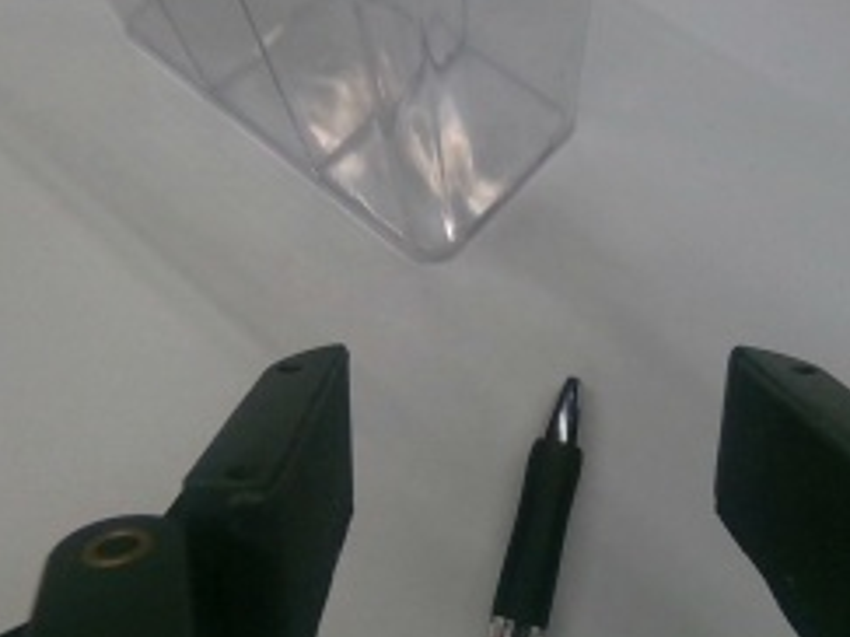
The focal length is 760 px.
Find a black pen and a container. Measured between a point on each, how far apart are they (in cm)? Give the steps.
Black pen: at (533, 551), depth ≈ 15.6 cm
Container: at (386, 47), depth ≈ 11.7 cm
Gap in the image plane ≈ 9.2 cm
Depth gap = 15.6 - 11.7 = 3.9 cm
Straight-line distance = √(gap in the image plane² + depth gap²) = √(9.2² + 3.9²) = 10.0 cm
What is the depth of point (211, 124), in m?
0.209
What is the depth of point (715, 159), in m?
0.197
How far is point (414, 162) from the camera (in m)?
0.153
